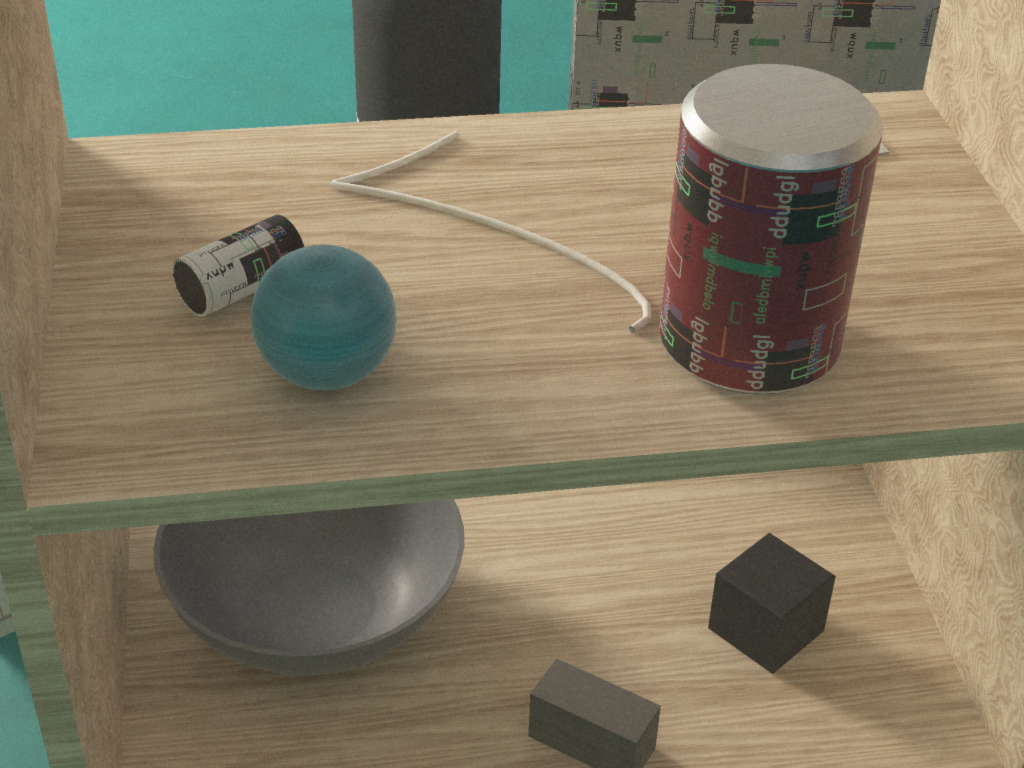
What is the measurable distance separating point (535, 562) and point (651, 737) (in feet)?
0.475

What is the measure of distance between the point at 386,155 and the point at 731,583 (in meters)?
0.279

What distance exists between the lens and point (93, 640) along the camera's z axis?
0.732m

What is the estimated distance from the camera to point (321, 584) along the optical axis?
88.2 centimetres

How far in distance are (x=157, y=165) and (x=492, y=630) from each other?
298mm

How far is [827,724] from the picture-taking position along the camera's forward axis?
0.821 meters

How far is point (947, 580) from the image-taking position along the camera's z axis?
2.808 ft

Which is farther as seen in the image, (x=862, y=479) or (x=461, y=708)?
(x=862, y=479)

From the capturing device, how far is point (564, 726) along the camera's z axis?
0.791 metres

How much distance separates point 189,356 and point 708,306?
0.208 meters

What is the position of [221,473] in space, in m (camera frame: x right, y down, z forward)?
(-0.107, 0.033, 0.602)

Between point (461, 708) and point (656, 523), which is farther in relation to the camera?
point (656, 523)

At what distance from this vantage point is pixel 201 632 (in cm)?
79.2

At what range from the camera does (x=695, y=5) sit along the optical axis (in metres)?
0.870

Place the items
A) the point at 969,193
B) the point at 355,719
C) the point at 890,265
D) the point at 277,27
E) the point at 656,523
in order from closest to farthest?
the point at 890,265
the point at 969,193
the point at 355,719
the point at 656,523
the point at 277,27

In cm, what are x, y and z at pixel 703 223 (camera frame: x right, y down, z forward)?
(7.1, -5.9, 60.3)

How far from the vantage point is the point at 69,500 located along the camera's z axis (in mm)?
589
